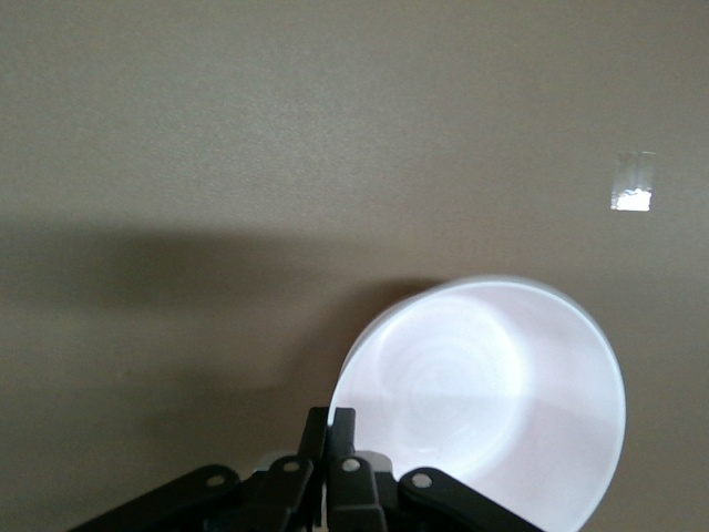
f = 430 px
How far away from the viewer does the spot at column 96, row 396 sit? 16.8 centimetres
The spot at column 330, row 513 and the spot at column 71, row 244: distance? 13.4 centimetres
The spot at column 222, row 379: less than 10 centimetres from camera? no
